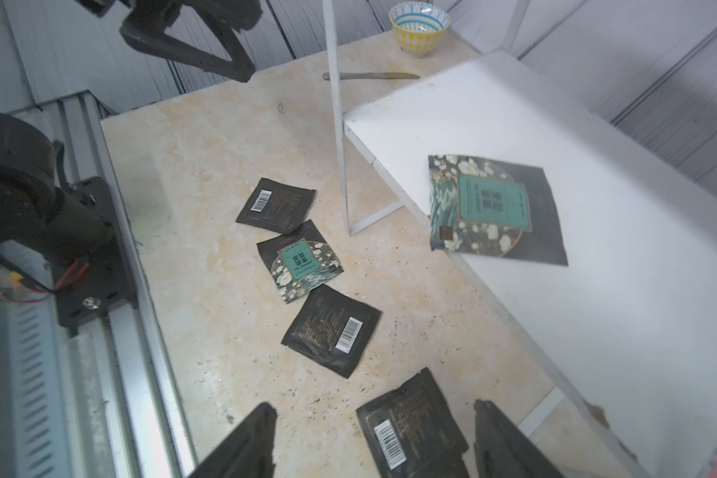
**Give the straight-line distance between the black tea bag at (275, 210) and the tool tip. Give it in cm.**
32.4 centimetres

**How far are you from the thin black sachet at (330, 331)? Measure from the fingertips. Give it in cm.**
21.0 centimetres

